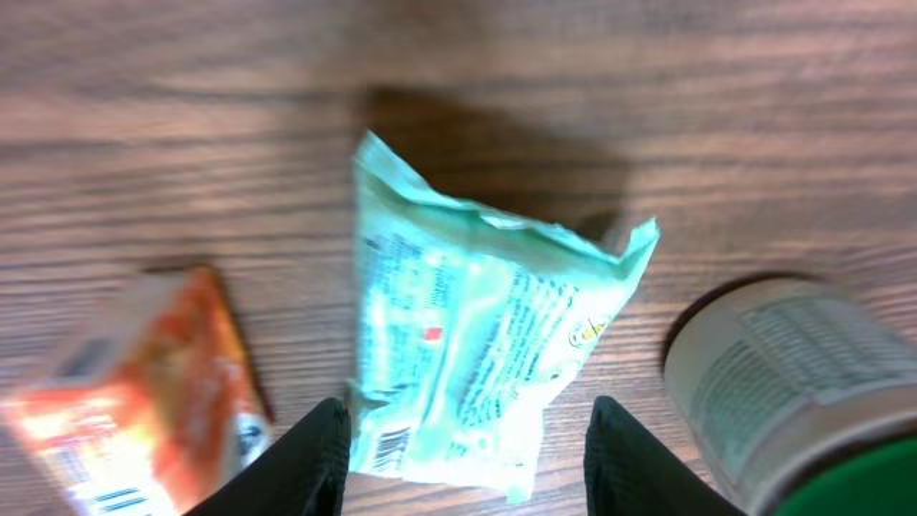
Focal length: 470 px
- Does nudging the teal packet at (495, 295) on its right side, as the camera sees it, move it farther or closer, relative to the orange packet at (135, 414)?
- Closer
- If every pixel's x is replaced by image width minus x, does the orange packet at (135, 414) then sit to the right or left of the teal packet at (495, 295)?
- Right
